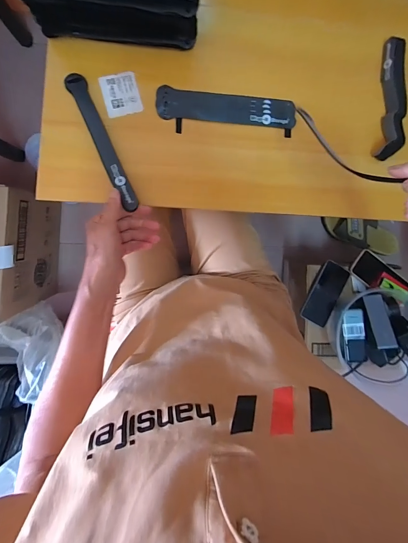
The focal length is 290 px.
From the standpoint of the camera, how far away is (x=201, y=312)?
15.71 inches

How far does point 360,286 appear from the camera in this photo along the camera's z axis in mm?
794

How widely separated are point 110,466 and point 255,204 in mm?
357

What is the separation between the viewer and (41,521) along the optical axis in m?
0.22

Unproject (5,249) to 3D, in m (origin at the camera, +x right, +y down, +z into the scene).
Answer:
(-0.404, -0.053, 0.602)

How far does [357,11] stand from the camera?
443 millimetres

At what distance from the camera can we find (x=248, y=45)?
55.0cm

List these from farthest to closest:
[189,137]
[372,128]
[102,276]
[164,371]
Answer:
[372,128] → [189,137] → [102,276] → [164,371]

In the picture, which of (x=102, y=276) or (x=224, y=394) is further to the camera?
(x=102, y=276)

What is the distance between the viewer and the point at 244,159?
41.8 centimetres

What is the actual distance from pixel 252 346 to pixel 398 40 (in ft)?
1.60

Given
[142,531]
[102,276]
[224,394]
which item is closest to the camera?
[142,531]

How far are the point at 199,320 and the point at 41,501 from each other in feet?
0.70

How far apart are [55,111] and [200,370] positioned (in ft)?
1.21

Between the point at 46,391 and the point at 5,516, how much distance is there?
0.365ft

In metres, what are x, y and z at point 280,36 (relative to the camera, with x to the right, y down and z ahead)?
(0.159, -0.489, 0.522)

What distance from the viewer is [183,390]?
0.26 metres

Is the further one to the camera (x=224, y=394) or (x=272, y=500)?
(x=224, y=394)

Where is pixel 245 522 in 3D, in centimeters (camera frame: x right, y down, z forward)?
(2.1, 11.9, 17.1)

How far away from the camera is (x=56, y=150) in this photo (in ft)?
1.22

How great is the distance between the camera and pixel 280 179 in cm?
43.4

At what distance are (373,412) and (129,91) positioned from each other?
0.45m

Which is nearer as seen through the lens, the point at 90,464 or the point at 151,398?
the point at 90,464
